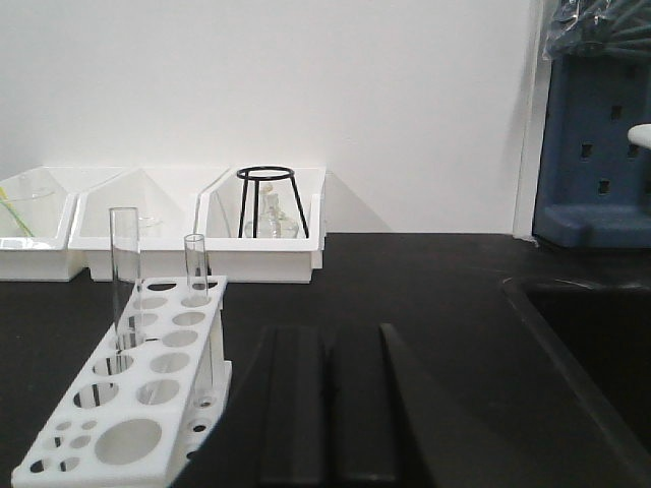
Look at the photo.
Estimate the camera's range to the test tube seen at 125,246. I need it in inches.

12.8 inches.

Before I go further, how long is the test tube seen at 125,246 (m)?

0.091 meters.

